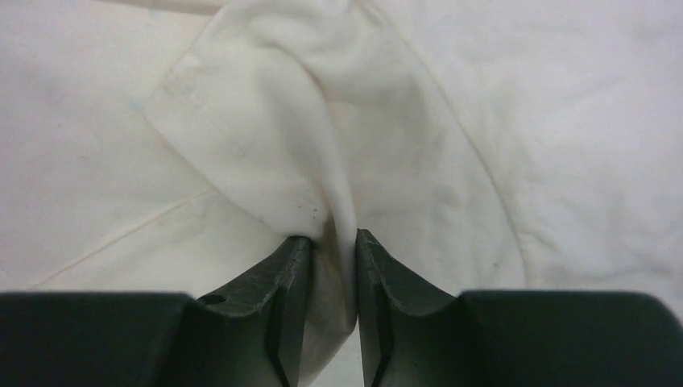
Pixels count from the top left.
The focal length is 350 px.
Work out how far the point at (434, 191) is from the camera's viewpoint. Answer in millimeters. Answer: Roughly 160mm from the viewpoint.
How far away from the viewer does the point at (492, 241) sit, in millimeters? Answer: Roughly 170mm.
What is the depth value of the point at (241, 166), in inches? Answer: Approximately 5.6in.
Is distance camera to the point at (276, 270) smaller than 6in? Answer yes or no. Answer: yes
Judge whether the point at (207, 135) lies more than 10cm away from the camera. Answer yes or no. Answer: yes
